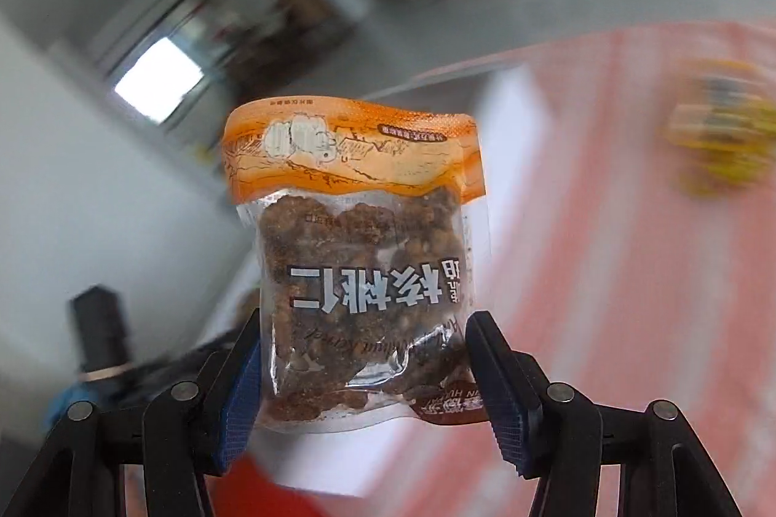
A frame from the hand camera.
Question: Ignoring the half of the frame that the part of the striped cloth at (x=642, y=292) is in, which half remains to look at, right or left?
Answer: left

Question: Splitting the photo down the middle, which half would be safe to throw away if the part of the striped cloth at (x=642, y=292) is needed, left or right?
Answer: left

